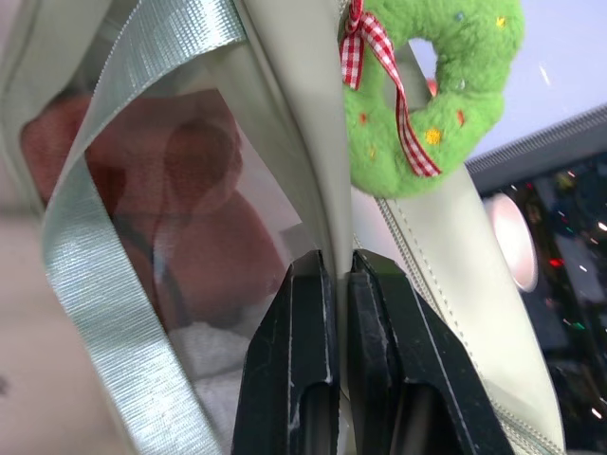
Give the depth of the surface at x=331, y=170 relative to the camera. Answer in mm. No need to be exact.
Its depth is about 75 mm.
Is the surface at x=289, y=324 in excess of 200 mm from the lens? True or false?
False.
In terms of depth, which comes first from the camera: the surface at x=290, y=49 or the surface at x=562, y=117?
The surface at x=290, y=49, I think.
